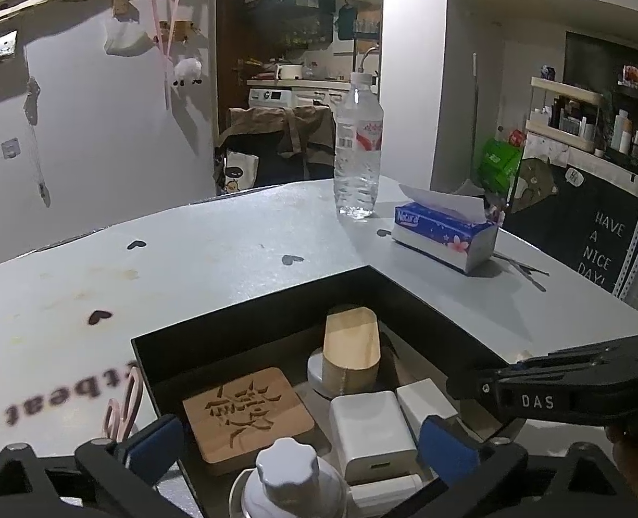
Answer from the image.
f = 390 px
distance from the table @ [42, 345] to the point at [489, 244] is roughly 54 cm
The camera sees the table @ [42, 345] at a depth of 31 cm.
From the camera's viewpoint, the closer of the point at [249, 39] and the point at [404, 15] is the point at [404, 15].
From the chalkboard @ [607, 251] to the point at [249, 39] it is 319 cm.
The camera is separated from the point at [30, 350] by 30 cm.
